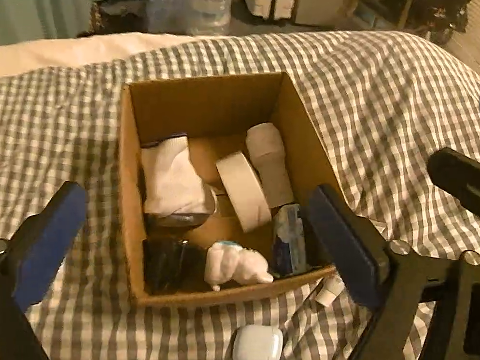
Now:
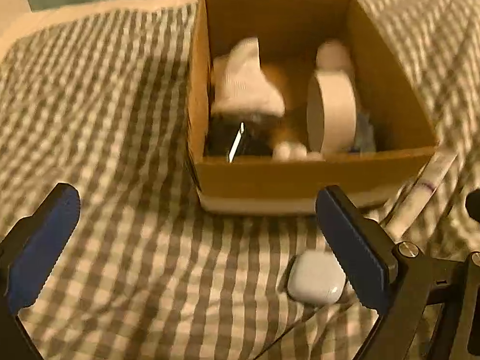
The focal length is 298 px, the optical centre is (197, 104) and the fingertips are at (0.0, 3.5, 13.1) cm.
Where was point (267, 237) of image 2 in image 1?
[210, 317]
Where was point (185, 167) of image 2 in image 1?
[126, 272]
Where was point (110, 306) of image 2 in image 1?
out of view
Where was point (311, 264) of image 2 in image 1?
[251, 337]
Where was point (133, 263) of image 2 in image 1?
out of view
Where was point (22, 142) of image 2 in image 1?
out of view
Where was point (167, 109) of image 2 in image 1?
[101, 200]
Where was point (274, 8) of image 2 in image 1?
[203, 90]
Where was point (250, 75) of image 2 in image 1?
[180, 174]
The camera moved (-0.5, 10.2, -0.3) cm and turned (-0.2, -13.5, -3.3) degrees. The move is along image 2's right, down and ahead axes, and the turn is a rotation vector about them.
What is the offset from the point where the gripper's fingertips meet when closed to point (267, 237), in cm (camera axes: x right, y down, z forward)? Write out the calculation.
In image 1: (210, 317)
Lens distortion: too large to triangulate
Estimated depth ≈ 24.2 cm
Right of the camera ≈ 6.3 cm
Down from the camera ≈ 11.9 cm
Offset = (right, down, depth) − fingertips = (6.3, 11.9, 24.2) − (0.0, 3.5, 13.1) = (6.3, 8.4, 11.1) cm
Between the fingers? no
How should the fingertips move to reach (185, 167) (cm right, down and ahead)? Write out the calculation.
In image 1: (126, 272)
Lens distortion: too large to triangulate
Estimated depth ≈ 28.9 cm
Right of the camera ≈ -1.2 cm
Down from the camera ≈ 6.3 cm
Offset = (right, down, depth) − fingertips = (-1.2, 6.3, 28.9) − (0.0, 3.5, 13.1) = (-1.2, 2.8, 15.8) cm
Between the fingers? no
